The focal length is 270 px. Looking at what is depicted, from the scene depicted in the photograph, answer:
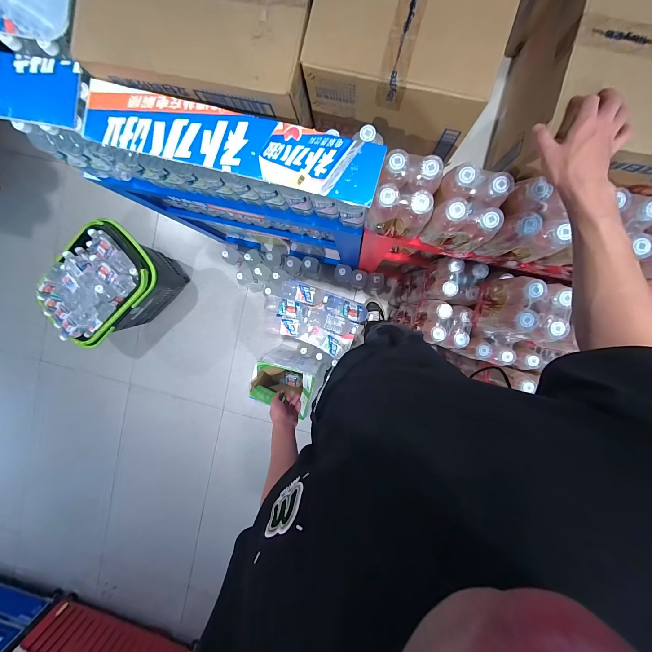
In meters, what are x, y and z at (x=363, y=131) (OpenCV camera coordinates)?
(0.069, -0.356, 0.504)

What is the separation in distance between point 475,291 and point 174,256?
151.7 cm

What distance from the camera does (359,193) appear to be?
511 mm

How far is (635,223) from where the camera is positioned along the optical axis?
497mm

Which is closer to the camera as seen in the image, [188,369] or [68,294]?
[68,294]

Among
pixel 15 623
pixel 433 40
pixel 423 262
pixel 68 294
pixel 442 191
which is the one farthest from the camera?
pixel 15 623

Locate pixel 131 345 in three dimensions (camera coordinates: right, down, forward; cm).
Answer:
(-111.8, 11.5, 158.2)

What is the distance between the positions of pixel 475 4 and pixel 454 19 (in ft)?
0.117

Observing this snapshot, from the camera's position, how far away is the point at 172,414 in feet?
5.572

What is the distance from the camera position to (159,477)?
1.774 m

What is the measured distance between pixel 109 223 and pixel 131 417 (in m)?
1.151

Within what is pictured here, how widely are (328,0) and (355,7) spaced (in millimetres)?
46

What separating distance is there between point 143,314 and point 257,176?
1.196 metres

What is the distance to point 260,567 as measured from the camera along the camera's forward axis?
0.241m

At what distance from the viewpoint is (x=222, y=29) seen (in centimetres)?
47.1

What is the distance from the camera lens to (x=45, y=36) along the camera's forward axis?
512 mm

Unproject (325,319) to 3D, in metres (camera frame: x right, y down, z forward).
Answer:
(-0.003, -0.028, 1.247)

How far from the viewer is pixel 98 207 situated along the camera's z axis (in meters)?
1.533

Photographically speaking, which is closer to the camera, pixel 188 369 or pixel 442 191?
pixel 442 191

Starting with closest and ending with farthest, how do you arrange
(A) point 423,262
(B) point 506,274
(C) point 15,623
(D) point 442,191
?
1. (D) point 442,191
2. (B) point 506,274
3. (A) point 423,262
4. (C) point 15,623

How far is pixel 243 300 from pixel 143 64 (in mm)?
1080

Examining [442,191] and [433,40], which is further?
[442,191]

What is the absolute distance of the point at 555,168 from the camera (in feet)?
1.322
